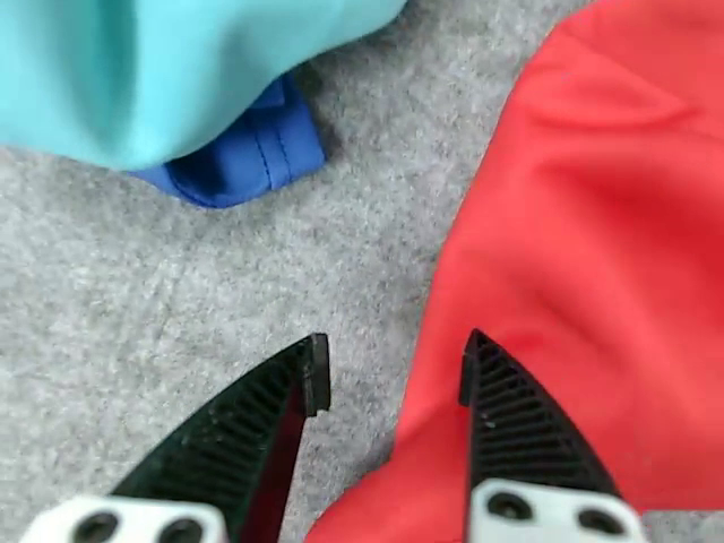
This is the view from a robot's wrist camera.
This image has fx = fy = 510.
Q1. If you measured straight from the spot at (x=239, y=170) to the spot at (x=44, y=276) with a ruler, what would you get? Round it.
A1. 7 cm

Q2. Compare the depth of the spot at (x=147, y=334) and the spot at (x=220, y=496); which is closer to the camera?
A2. Going with the spot at (x=220, y=496).

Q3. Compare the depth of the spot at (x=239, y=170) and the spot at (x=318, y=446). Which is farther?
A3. the spot at (x=318, y=446)

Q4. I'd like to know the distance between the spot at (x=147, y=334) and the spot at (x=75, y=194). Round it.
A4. roughly 5 cm

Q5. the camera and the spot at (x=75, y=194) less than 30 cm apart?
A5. yes

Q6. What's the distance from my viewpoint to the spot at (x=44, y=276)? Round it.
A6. It's about 15 cm away.

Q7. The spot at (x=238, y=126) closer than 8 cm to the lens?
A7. no

